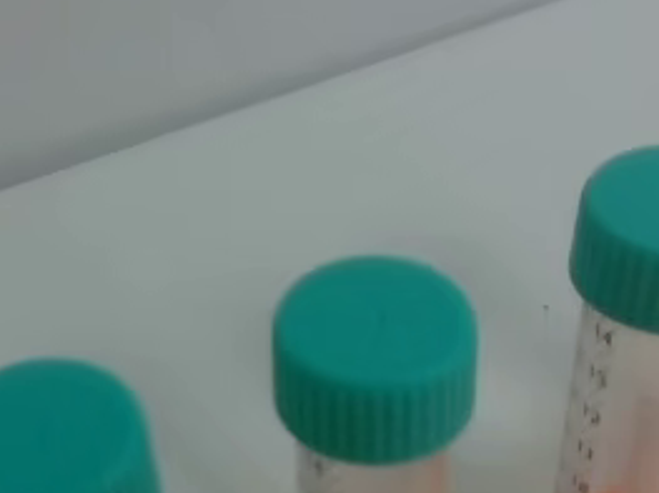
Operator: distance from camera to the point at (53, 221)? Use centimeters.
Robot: 36.9 cm from the camera.
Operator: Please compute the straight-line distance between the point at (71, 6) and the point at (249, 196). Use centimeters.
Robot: Roughly 6.3 cm.
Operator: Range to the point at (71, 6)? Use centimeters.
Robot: Somewhere near 36.7 cm.
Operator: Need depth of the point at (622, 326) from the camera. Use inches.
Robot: Somewhere near 6.7 in.
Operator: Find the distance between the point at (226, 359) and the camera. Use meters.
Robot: It's 0.331 m away.
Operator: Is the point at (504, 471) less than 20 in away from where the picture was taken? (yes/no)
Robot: yes
